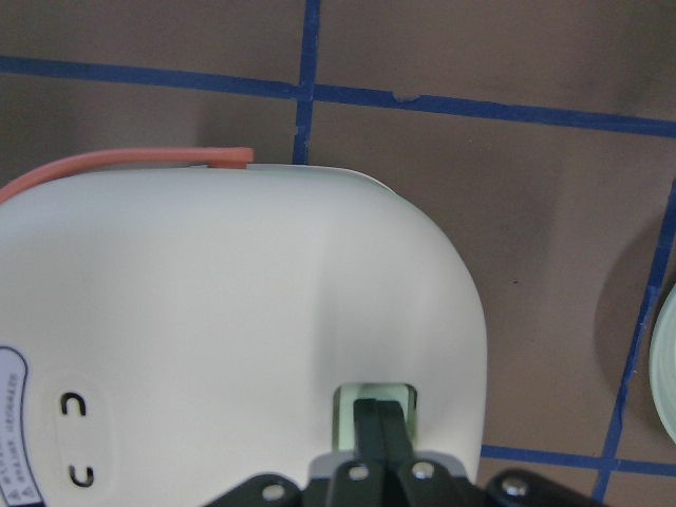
**Question:** What's the distance from my viewpoint to the button near (344,420)? Report lengths in cm.
**Answer:** 15.3 cm.

**Question:** Of the spot at pixel (493,142) and the spot at pixel (180,370), which one is farther from the camera?
**Answer:** The spot at pixel (493,142).

**Question:** Which is nearest the camera out of the spot at pixel (111,296) and the spot at pixel (604,254)?
**Answer:** The spot at pixel (111,296).

**Question:** What depth does the camera see the spot at pixel (237,144) at? Report lengths in cm.
**Answer:** 31.9 cm.

**Question:** How far away does the spot at pixel (620,235) sit from the point where this was shot? Report lengths in cm.
**Answer:** 32.5 cm.

**Question:** What is the distance between the camera and the spot at pixel (213,59)? Report lengths in cm.
**Answer:** 30.7 cm.

**Question:** Judging from the image, how far is the spot at pixel (493,142) from the button near (344,420)? Report lengths in cm.
**Answer:** 22.5 cm.

